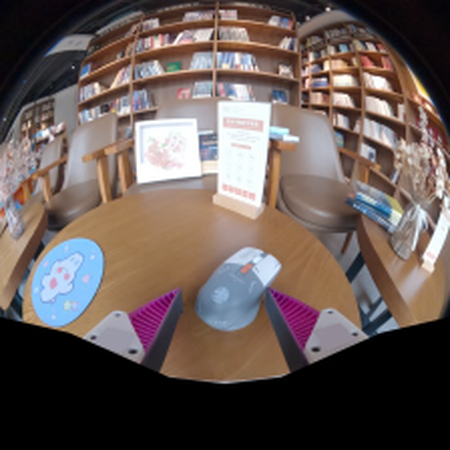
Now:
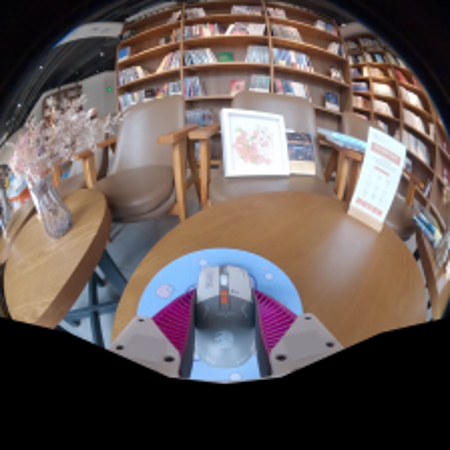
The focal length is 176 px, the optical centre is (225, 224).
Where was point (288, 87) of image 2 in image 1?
[230, 90]
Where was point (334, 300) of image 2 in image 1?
[130, 285]
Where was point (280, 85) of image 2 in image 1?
[222, 89]
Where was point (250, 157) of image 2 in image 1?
[161, 163]
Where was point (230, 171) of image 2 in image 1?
[141, 179]
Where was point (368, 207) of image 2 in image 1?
[237, 193]
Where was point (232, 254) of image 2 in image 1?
[81, 243]
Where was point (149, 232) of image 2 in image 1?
hidden
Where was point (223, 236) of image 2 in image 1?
[85, 231]
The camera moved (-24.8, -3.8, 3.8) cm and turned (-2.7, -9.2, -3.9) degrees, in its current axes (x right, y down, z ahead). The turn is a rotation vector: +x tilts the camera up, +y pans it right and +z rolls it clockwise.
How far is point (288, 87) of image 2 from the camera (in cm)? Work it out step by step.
In image 1: (230, 90)
Lens distortion: too large to triangulate
Depth ≈ 118.5 cm
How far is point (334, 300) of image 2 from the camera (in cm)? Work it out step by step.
In image 1: (130, 285)
Lens distortion: too large to triangulate
Depth ≈ 18.8 cm
